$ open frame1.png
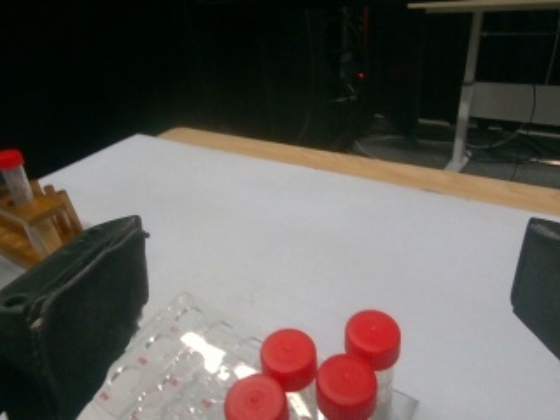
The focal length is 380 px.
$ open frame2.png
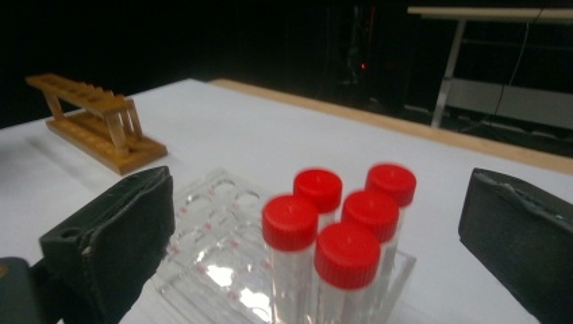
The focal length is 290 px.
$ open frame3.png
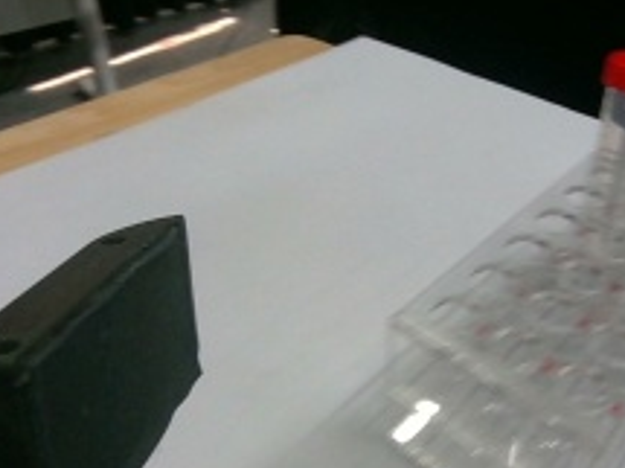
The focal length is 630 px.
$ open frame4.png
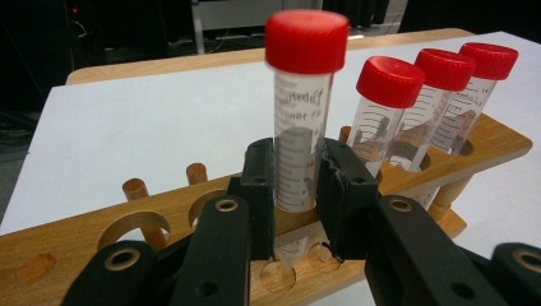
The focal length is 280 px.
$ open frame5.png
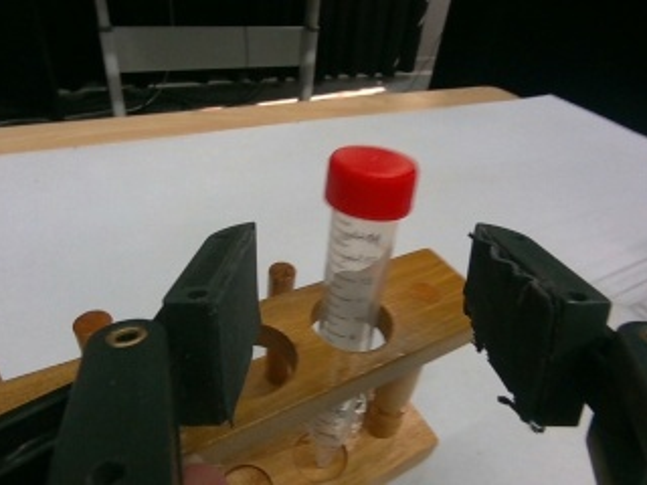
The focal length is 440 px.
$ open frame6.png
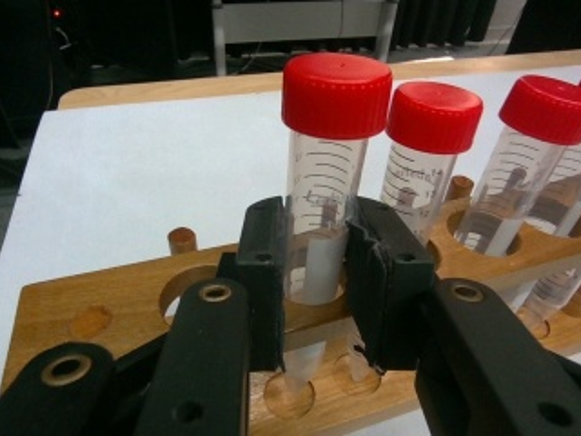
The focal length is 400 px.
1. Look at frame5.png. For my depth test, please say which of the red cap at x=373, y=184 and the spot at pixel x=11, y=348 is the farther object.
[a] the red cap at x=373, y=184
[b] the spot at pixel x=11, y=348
b
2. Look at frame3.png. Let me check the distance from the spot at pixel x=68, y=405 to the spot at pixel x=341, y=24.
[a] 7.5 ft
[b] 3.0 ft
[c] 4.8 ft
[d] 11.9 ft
c
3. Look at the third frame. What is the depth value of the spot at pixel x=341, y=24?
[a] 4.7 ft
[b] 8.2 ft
a
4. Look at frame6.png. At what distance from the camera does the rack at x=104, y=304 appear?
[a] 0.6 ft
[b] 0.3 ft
b
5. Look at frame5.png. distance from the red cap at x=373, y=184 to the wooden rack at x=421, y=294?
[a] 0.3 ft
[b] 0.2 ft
b
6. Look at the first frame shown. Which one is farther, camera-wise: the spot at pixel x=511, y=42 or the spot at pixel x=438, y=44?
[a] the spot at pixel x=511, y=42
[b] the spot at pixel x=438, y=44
b
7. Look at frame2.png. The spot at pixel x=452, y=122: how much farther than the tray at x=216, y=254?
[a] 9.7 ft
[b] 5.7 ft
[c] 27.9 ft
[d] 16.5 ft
b
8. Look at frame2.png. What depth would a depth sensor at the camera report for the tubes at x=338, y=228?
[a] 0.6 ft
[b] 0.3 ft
b
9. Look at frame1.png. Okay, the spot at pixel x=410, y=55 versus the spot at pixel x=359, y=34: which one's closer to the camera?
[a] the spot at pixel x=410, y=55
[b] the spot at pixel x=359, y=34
a
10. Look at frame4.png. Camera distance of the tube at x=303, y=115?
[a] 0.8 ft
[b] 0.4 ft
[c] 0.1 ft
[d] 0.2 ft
d
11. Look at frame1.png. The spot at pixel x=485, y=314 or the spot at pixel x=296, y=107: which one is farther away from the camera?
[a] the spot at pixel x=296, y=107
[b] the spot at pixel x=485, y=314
a
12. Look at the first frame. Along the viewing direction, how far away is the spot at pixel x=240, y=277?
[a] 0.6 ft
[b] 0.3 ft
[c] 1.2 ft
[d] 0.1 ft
c
